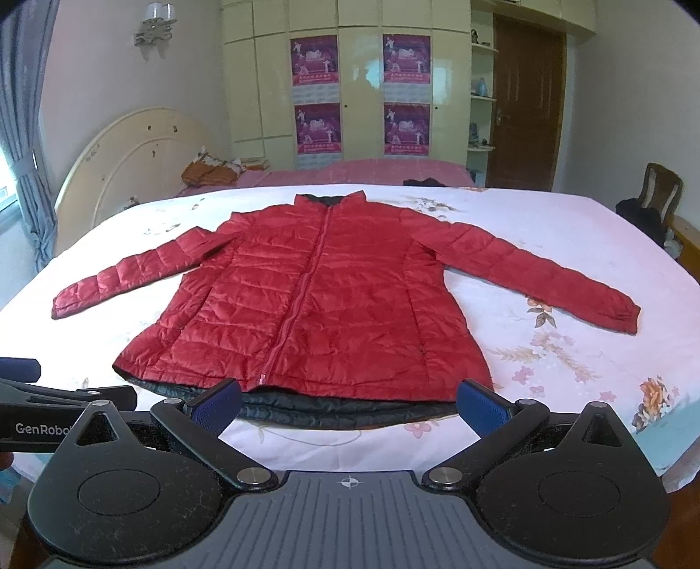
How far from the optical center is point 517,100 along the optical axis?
2484mm

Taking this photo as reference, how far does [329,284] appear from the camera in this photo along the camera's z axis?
1.605 ft

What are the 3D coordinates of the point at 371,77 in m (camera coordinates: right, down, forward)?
(0.151, -1.808, 2.178)

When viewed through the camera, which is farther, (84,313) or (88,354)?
(84,313)

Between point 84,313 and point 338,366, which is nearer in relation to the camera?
point 338,366

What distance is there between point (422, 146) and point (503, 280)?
2.404 meters

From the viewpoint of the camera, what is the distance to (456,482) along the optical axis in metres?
0.055

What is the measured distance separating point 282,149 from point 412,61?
4.396 feet

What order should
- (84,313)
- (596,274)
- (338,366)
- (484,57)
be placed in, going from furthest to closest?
1. (484,57)
2. (596,274)
3. (84,313)
4. (338,366)

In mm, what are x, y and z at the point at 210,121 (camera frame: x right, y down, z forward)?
(-1095, -1403, 2074)

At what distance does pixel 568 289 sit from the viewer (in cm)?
47.4

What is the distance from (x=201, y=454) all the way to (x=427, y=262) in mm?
528

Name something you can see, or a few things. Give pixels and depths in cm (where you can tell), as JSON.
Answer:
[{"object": "pink bed", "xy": [359, 171], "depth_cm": 196.1}, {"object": "wooden chair", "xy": [661, 188]}, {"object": "curtain", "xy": [26, 131]}]

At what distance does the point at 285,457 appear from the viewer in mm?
289

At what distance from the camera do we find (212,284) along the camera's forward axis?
502mm

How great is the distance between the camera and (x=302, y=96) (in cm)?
229.4

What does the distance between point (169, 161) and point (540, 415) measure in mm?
2147

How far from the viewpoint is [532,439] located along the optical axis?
0.239 ft
